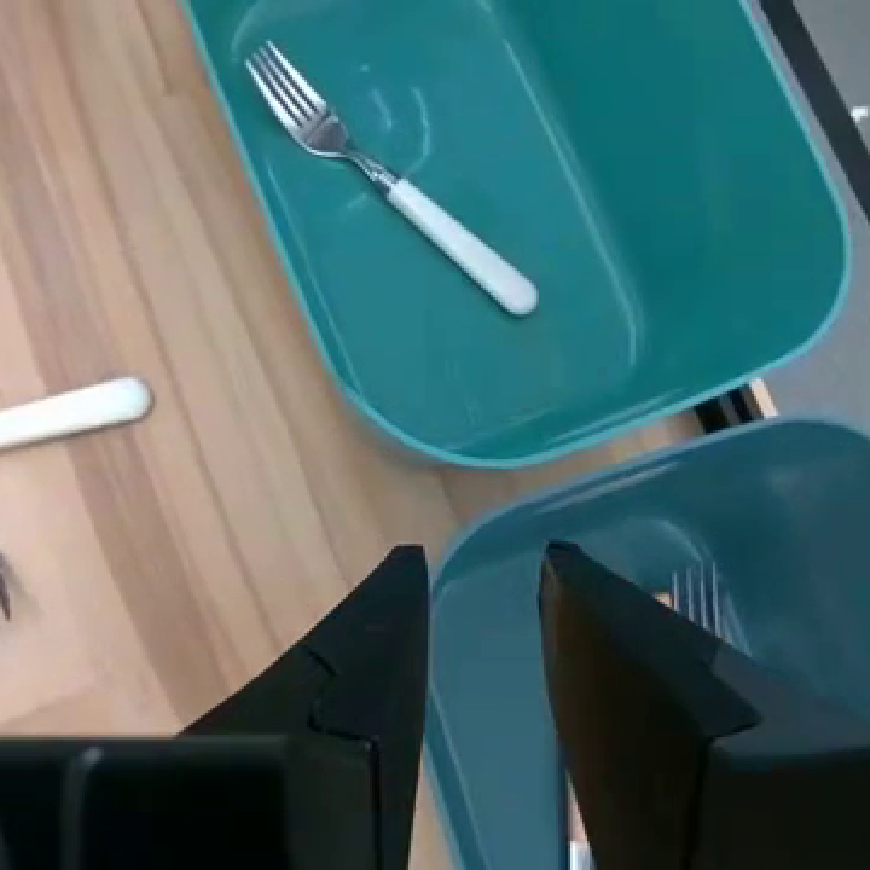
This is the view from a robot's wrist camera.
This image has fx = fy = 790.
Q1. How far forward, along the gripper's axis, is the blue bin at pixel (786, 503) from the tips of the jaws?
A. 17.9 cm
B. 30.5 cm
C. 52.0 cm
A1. A

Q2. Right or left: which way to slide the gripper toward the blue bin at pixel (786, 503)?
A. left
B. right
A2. B

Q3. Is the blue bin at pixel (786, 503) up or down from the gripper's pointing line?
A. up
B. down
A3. B

